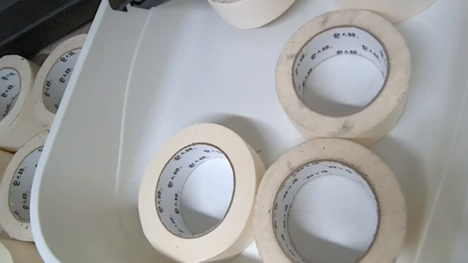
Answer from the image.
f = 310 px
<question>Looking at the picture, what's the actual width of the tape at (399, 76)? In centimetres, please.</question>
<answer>Approx. 11.2 cm.</answer>
